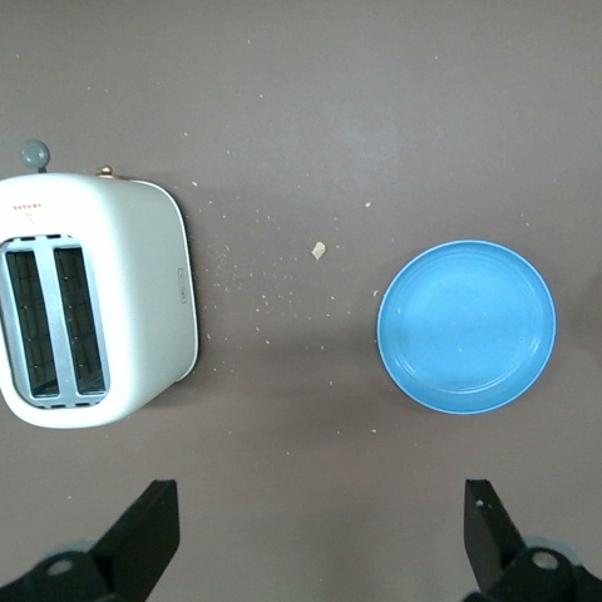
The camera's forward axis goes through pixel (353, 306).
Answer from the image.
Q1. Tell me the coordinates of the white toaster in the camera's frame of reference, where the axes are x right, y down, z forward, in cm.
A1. -24.2, -4.4, 42.8

